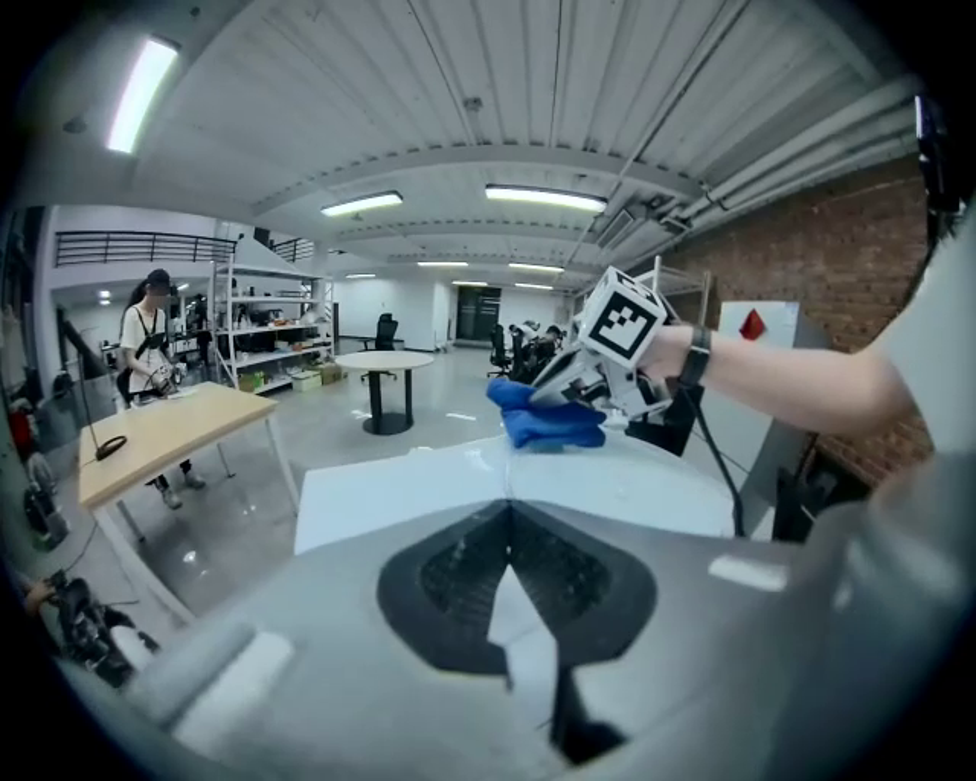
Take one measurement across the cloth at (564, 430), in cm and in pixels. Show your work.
True size ≈ 14.9 cm
Edges: (501, 409), (602, 443)
Size in pixels = sqrt((602 - 501)^2 + (443 - 409)^2) = 107 px
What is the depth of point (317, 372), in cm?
324.6
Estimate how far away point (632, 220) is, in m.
2.00
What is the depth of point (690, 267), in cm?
193.2
